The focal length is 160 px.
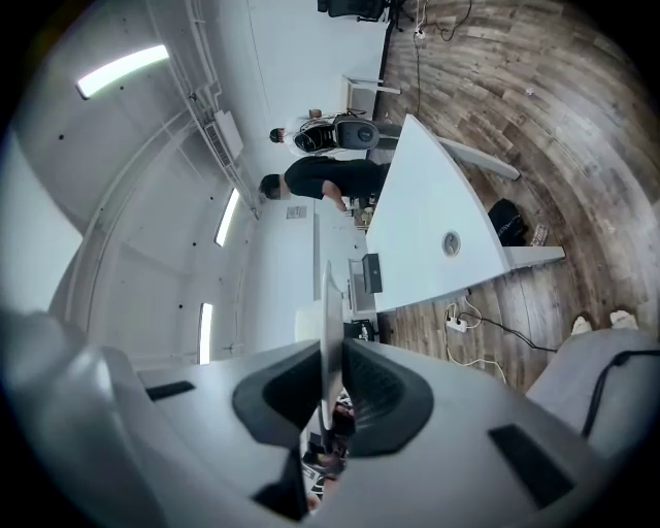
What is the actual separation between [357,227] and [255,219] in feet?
8.66

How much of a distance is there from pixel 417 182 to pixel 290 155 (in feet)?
11.81

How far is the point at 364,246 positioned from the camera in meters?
3.67

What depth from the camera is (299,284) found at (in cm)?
325.9

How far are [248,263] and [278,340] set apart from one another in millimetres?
1888

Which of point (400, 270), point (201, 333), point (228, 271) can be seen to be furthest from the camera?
point (228, 271)

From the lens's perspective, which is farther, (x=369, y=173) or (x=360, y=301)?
(x=360, y=301)

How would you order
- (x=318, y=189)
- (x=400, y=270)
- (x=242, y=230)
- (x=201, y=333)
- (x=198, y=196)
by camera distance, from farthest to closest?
(x=242, y=230), (x=198, y=196), (x=201, y=333), (x=318, y=189), (x=400, y=270)

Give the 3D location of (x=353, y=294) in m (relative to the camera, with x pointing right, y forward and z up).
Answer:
(0.300, 2.429, -0.503)

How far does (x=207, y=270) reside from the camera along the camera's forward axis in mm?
2310

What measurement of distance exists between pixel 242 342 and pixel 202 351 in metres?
1.43

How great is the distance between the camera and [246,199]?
3289 millimetres

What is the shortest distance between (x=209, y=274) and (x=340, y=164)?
280.3 centimetres

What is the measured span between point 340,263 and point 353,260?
0.88 meters

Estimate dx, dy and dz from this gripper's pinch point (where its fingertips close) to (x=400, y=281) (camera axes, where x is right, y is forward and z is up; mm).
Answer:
(295, 536, -26)

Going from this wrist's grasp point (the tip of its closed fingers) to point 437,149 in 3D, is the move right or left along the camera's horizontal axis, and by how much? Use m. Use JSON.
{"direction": "right", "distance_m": 0.299}

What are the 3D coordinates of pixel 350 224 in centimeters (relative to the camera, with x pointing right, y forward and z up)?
(40.2, 386.6, 97.6)

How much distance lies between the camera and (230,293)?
2810mm

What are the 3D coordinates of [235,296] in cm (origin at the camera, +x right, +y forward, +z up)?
(-204.5, 287.9, -70.0)

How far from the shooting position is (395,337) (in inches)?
90.56

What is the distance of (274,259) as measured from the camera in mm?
3451

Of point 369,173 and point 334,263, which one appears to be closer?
point 369,173

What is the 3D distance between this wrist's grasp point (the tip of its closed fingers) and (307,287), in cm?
321.4

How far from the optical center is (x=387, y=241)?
77.9 cm

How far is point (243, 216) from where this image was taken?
11.139 ft

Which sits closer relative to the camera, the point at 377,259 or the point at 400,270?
the point at 400,270

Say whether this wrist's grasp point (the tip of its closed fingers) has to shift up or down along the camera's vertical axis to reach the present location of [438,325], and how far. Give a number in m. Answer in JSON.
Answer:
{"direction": "down", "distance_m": 0.599}
